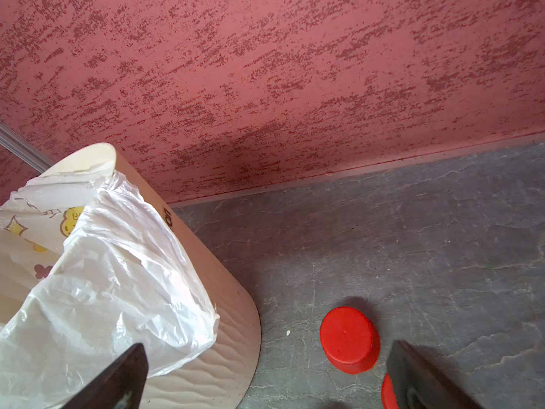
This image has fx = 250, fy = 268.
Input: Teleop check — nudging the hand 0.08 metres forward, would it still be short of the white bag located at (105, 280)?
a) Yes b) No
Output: b
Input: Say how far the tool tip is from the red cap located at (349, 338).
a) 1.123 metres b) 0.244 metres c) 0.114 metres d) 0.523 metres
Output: b
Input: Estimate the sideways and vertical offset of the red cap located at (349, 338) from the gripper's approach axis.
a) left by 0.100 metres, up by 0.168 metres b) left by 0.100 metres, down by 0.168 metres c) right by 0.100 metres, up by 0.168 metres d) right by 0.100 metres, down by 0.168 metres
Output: d
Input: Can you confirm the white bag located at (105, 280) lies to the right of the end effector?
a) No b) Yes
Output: a
